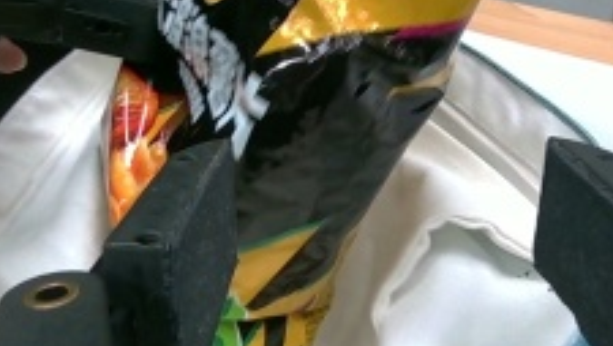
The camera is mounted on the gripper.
I'd like to know the distance between the point at 132,20 and the point at 167,20. Give it in centimeters. -> about 1.6cm
What's the range from the camera to the point at 53,113 in centimeters? -> about 30.2cm
Relative to the camera, is the point at 167,20 farther off than the point at 83,328? Return a boolean. -> true
